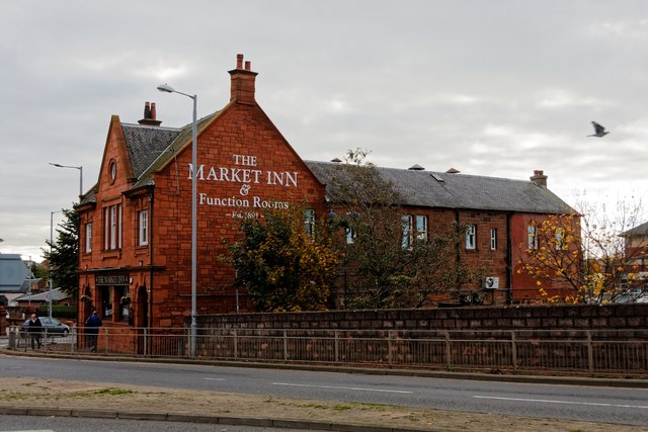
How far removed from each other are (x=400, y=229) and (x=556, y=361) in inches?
680

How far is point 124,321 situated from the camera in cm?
4166

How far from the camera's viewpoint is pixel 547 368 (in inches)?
831

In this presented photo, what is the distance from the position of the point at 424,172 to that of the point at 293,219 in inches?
610

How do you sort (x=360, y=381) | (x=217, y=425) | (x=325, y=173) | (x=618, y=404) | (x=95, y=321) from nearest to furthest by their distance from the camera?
1. (x=217, y=425)
2. (x=618, y=404)
3. (x=360, y=381)
4. (x=95, y=321)
5. (x=325, y=173)

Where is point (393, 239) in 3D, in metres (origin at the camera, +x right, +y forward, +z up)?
(3.00, 37.31, -1.01)

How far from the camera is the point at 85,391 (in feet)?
54.8

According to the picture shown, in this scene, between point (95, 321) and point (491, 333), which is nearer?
point (491, 333)

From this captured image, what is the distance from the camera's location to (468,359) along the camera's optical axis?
22922 mm

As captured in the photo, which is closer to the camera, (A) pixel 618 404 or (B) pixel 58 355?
(A) pixel 618 404

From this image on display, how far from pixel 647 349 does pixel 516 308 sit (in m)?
3.95

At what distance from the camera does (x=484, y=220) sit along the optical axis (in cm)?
4706

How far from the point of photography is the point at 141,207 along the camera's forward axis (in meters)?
39.4

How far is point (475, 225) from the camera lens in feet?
153

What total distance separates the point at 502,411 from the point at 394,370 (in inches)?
400

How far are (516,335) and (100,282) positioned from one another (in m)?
27.4

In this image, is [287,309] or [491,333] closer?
[491,333]

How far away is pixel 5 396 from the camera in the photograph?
1585 centimetres

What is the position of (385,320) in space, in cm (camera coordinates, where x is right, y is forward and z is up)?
(184, 2595, -313)

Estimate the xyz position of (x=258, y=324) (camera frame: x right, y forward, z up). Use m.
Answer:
(-2.33, 30.83, -3.87)

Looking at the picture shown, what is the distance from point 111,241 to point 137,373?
20640 millimetres

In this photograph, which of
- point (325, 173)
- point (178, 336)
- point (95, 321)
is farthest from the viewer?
point (325, 173)

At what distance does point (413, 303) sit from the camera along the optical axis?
35750mm
